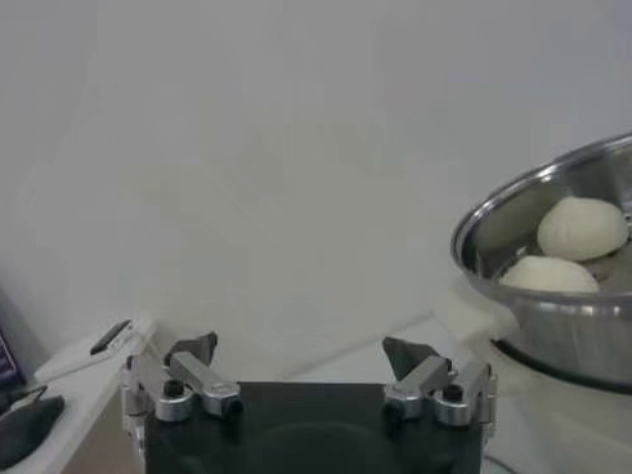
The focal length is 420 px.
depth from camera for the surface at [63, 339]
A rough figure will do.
73 cm
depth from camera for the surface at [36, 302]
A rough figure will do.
72 cm
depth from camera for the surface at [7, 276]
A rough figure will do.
70 cm
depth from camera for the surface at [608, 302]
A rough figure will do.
26 cm
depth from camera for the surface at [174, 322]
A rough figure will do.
73 cm
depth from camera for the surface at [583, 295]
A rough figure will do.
27 cm
